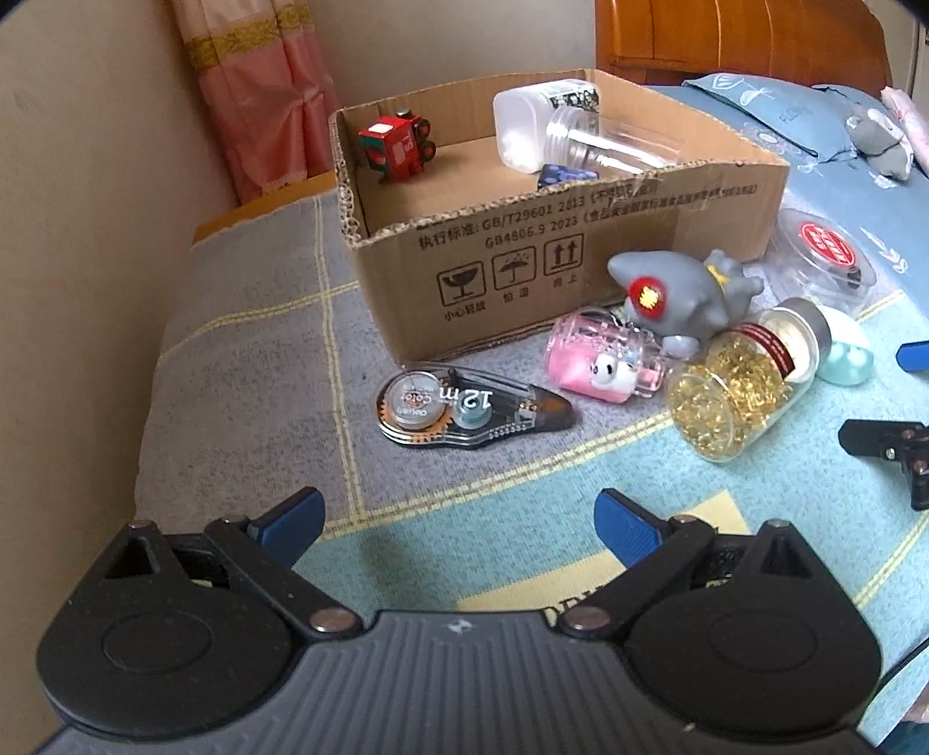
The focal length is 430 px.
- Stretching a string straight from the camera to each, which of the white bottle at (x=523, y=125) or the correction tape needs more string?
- The white bottle.
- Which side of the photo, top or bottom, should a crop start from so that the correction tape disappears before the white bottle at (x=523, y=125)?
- Bottom.
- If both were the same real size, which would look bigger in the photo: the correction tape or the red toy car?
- The correction tape.
